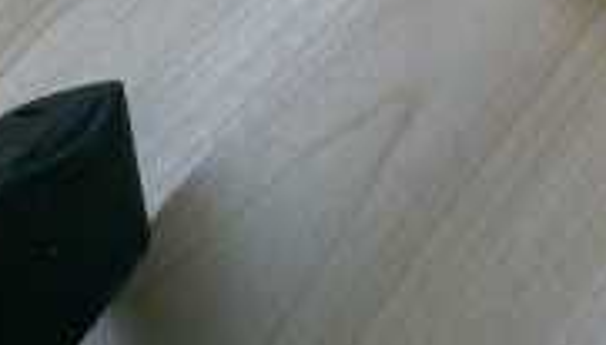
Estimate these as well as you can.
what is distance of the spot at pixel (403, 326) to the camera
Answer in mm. Around 95 millimeters.
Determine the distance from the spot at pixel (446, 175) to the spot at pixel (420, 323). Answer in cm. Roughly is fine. Around 2 centimeters.
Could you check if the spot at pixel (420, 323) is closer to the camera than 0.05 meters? Nope.
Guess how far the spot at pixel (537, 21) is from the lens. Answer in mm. Around 104 millimeters.
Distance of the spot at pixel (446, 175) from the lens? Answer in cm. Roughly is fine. Around 10 centimeters.
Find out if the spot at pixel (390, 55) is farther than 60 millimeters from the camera Yep.
